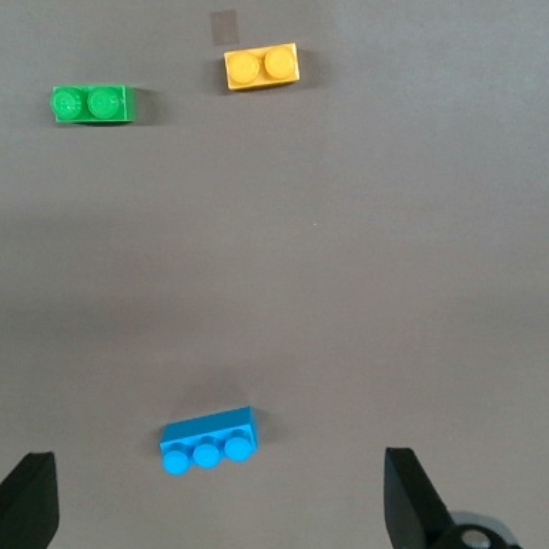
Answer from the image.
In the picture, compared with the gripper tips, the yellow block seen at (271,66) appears higher.
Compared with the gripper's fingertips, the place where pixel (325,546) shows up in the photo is lower.
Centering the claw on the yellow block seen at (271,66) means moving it 2 centimetres right and 19 centimetres up.
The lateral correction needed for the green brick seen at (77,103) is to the left.
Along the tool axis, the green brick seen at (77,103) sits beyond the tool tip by 32 centimetres.
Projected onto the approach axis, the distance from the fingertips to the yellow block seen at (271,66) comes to 33 centimetres.
